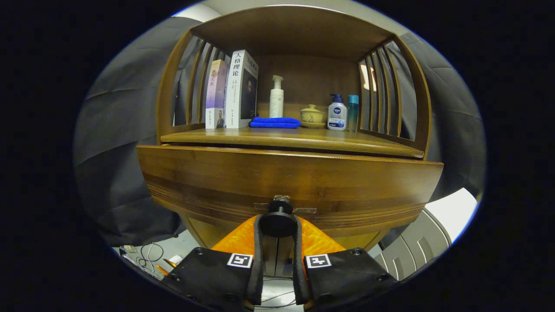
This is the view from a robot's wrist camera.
distance from the drawer seen at (x=286, y=173) to the spot at pixel (x=392, y=97) in mm?
Answer:
361 mm.
Please tell me the depth of the drawer seen at (x=286, y=173) as seen from the camera. Report lengths in mm.
Answer:
143 mm.
is the spot at pixel (x=224, y=105) more distant from the lens than the spot at pixel (x=200, y=172)
Reply YES or NO.
Answer:
YES.
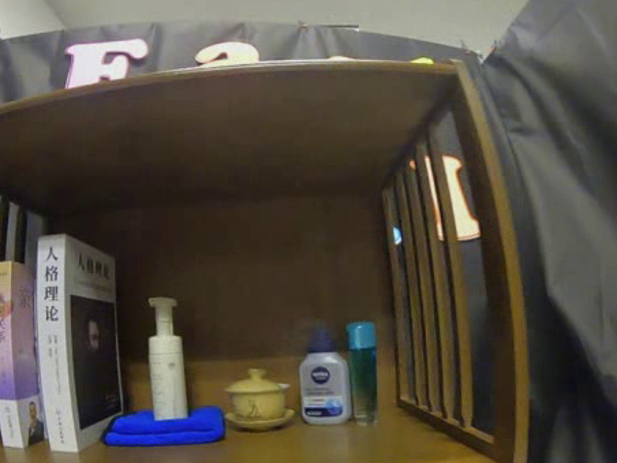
distance from the spot at pixel (x=587, y=124) to the spot at pixel (x=38, y=85) in mm?
Answer:
1655 mm.
Please tell me the depth of the spot at pixel (x=86, y=2) as seen from the camera. Report lengths in mm.
Answer:
2775 mm.
is the spot at pixel (x=183, y=105) more distant from the lens than the spot at pixel (x=113, y=25)
Reply YES or NO.
Answer:
NO.
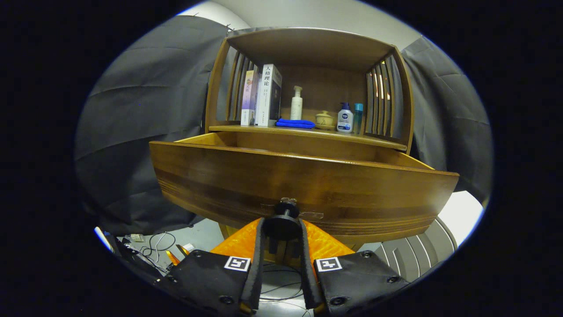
distance from the countertop seen at (x=378, y=140) to the white-and-blue bottle seen at (x=345, y=118) in mm?
Answer:
249 mm.
Please tell me the depth of the white-and-blue bottle seen at (x=345, y=118) as seen from the camera. Report lengths in mm.
Answer:
501 mm.
is the white pump bottle seen at (x=296, y=103) more distant from the lens than the countertop seen at (x=378, y=140)
Reply YES or NO.
Answer:
YES.
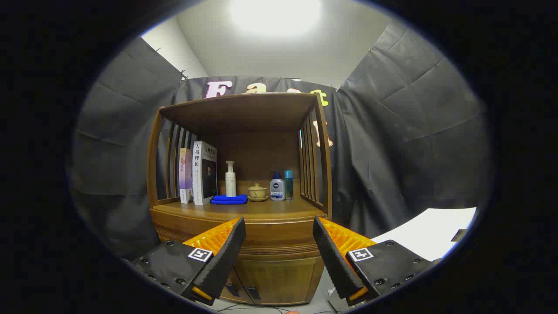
distance from the counter seen at (x=270, y=209) to the bench seen at (x=244, y=209) in mm?
Answer:
82 mm.
Please tell me the depth of the bench seen at (x=244, y=209) as seen from the camera. Report lengths in mm.
Answer:
413 mm.
is the counter seen at (x=270, y=209) more distant from the lens than the spot at pixel (x=258, y=71)
Reply YES or NO.
Answer:
NO.
